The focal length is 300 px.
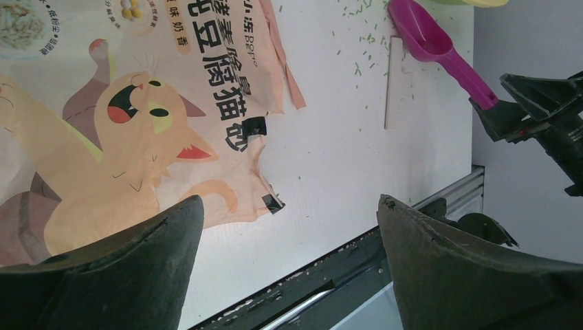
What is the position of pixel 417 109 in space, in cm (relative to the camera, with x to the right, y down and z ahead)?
(23.0, -10.4, 54.3)

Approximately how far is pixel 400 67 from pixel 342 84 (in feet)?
0.469

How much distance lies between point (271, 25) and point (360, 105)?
0.186m

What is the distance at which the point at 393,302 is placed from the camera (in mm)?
566

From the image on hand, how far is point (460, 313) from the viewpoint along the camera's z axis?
76mm

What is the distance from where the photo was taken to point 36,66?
7.95 inches

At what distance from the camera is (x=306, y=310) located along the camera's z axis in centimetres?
42.4

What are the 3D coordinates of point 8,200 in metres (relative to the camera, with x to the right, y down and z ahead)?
(-0.191, 0.023, 0.197)

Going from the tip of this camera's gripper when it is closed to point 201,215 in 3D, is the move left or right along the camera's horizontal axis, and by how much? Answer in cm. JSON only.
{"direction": "left", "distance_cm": 4.5}

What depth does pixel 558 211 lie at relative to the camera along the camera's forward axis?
65.9cm

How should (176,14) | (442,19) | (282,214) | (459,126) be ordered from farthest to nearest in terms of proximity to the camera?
1. (459,126)
2. (442,19)
3. (282,214)
4. (176,14)

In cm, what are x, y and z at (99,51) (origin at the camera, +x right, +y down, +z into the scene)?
(-14.7, -8.7, 22.1)

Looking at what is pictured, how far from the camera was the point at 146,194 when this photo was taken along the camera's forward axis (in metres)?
0.229

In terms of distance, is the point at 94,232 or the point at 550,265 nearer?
the point at 550,265

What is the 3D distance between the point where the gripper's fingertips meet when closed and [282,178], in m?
0.229

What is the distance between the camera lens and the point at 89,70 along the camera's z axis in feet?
0.716

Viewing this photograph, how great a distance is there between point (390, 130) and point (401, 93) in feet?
0.221

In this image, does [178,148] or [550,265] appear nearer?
[550,265]

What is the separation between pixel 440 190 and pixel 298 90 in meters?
0.432

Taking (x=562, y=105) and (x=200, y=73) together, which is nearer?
(x=200, y=73)

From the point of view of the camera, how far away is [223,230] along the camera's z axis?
1.099 feet

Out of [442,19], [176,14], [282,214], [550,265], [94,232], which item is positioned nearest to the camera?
[550,265]

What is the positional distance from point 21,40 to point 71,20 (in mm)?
32

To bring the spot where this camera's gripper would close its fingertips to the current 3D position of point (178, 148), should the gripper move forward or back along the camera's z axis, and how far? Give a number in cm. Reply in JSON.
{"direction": "forward", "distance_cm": 8.8}

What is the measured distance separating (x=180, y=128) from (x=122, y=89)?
5.1 centimetres

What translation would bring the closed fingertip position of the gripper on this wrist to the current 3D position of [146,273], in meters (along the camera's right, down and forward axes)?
(-0.044, 0.016, -0.057)

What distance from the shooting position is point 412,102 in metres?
0.529
